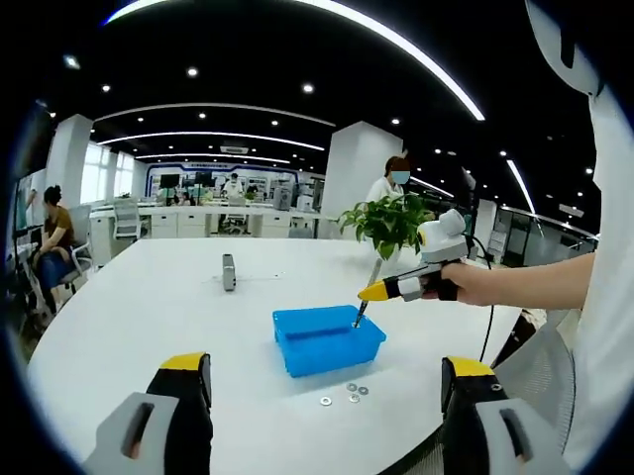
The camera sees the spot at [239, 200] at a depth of 13.6 ft.
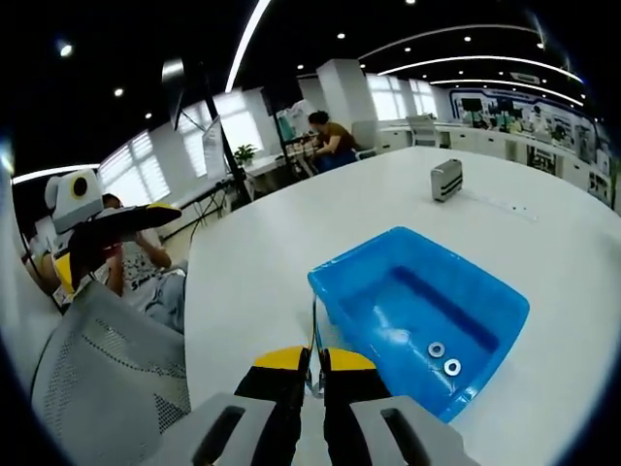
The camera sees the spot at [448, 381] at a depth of 0.4 ft.
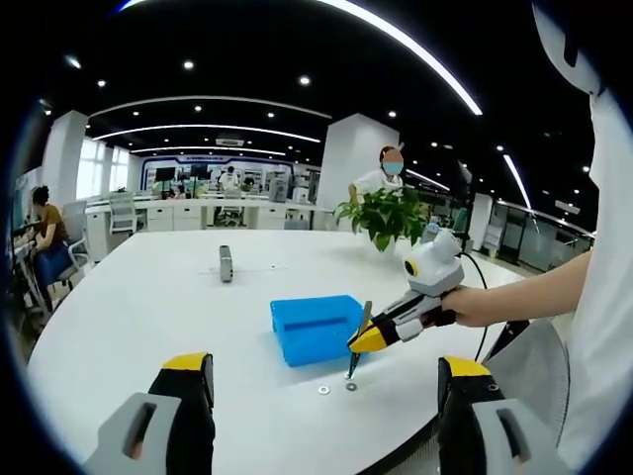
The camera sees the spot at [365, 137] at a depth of 9.5 ft.
